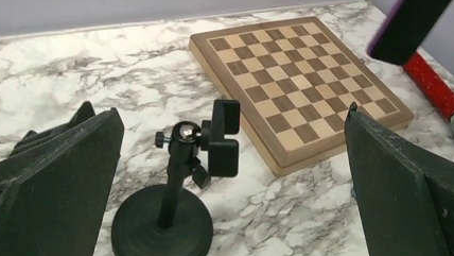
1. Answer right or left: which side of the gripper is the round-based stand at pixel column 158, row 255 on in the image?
left
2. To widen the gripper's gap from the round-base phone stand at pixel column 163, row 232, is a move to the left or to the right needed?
right
